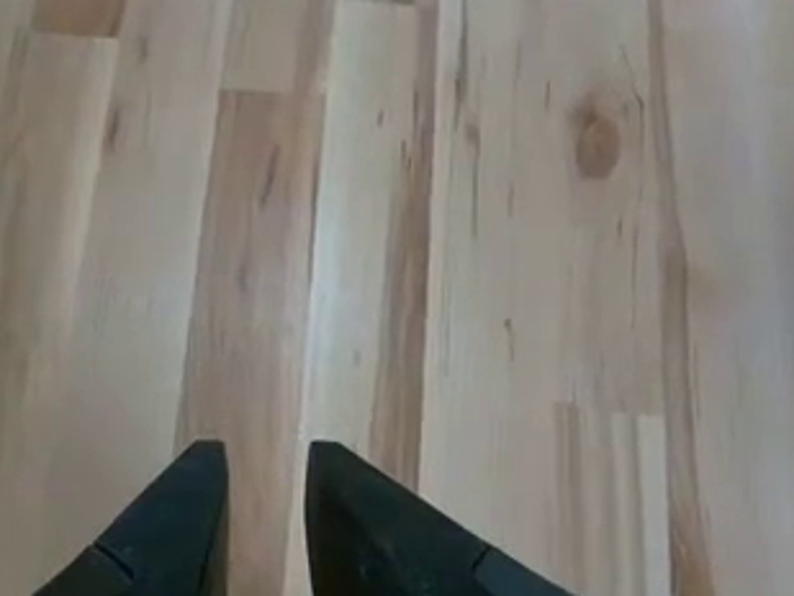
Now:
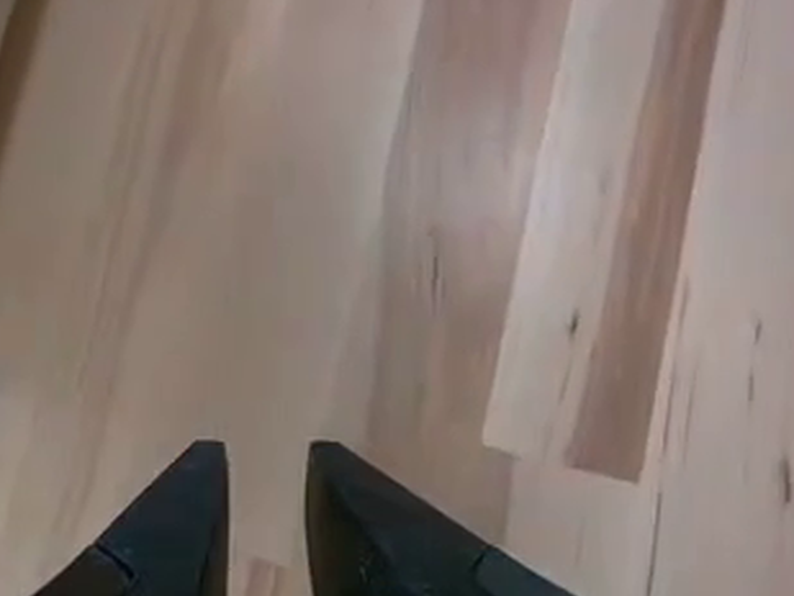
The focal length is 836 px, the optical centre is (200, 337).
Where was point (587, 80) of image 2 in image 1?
[328, 369]
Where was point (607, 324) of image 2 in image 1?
hidden
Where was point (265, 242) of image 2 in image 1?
[73, 536]
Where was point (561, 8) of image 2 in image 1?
[302, 309]
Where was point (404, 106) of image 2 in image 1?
[183, 402]
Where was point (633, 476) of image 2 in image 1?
out of view
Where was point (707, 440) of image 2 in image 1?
out of view
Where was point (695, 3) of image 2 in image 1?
[404, 299]
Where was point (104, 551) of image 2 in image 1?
on the gripper
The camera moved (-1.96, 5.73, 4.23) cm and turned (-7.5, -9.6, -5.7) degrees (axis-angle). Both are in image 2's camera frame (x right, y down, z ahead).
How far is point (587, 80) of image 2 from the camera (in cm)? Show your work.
Same point in image 1: (328, 369)
Lens distortion: small
Corrected for the turn = (328, 369) rotated by (7.5, 9.6, 5.7) degrees = (479, 279)
Shift in y = 279 - 80 = 199 px
Pixels from centre = 279 - 337 = -58 px
Depth = (focal length · move down - pixels from centre · move ahead) / shift = (836 · 5.73 - (-58) · 4.23) / 199 = (4790.28 - (-245.34)) / 199 = 5035.62 / 199 = 25.3 cm
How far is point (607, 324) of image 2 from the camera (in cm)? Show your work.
Same point in image 1: hidden, so can't triangulate
Depth by eye ≈ 23.8 cm
